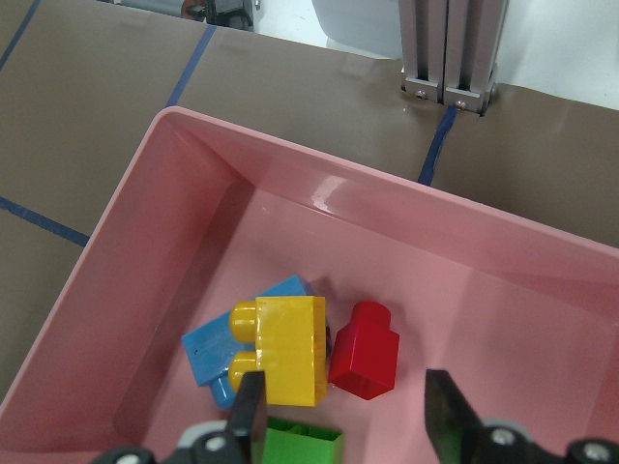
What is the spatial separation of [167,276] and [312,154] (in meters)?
0.171

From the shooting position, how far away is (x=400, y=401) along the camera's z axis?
0.302m

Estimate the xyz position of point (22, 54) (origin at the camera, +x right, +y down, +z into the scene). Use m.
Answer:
(-0.319, -0.199, 0.494)

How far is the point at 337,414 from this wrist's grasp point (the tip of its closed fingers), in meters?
0.164

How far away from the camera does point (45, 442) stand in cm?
28.7

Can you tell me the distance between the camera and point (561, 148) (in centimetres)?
32.0

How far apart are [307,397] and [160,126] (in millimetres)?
190

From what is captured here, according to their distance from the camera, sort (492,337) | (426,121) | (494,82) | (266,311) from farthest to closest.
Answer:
1. (426,121)
2. (494,82)
3. (492,337)
4. (266,311)

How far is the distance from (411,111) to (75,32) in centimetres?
37.5

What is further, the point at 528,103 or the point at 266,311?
the point at 528,103

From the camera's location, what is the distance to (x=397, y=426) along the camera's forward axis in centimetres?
29.9

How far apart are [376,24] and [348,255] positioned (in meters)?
0.218

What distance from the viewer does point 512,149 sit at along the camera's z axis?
0.329m

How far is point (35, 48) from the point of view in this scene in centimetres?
49.2

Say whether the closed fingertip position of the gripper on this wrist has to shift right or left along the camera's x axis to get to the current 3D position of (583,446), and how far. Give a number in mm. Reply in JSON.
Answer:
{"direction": "right", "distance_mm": 52}

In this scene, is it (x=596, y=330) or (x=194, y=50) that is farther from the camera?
(x=194, y=50)

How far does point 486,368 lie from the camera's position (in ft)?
0.964

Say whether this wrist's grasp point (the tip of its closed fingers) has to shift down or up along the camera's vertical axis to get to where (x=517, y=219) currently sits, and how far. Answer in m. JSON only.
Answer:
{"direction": "up", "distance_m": 0.064}

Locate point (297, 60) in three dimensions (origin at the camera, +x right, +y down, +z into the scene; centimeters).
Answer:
(-1.2, -15.3, 39.6)

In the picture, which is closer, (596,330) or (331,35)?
(596,330)

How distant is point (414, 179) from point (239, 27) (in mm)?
282

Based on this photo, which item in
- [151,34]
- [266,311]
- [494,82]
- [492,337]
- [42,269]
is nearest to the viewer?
[266,311]

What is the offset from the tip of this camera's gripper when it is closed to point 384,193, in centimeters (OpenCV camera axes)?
(3.0, -8.0, 9.4)

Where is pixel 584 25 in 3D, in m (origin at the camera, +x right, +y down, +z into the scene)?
(0.247, -0.187, 0.401)

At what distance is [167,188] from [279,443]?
185mm

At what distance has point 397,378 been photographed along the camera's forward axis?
12.07 inches

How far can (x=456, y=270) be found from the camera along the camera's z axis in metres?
0.315
